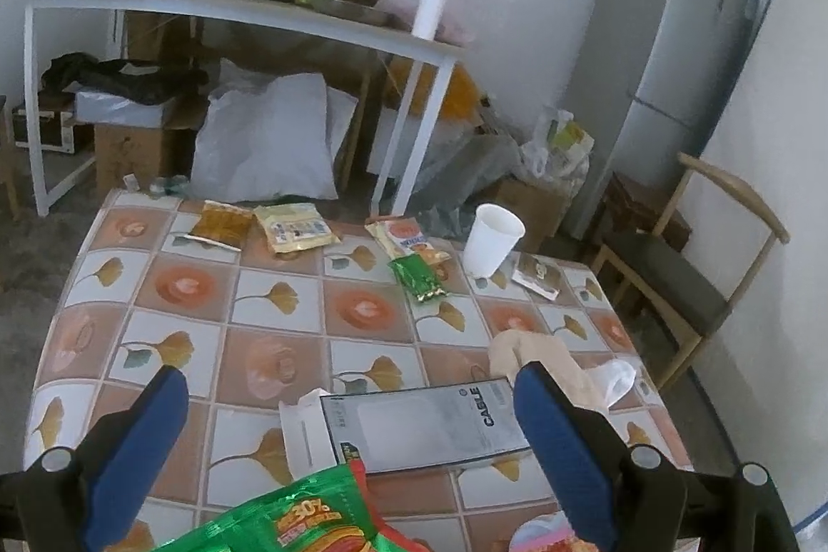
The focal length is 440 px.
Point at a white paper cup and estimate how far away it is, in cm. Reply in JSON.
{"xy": [490, 238], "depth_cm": 55.9}
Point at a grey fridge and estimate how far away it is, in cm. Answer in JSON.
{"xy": [672, 70], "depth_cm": 138.1}
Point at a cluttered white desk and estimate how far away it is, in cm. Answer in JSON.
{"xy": [234, 5], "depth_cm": 81.9}
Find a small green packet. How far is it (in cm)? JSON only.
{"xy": [417, 278], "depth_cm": 52.3}
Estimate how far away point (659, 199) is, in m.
1.434
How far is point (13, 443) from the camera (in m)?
0.610
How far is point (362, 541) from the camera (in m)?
0.251
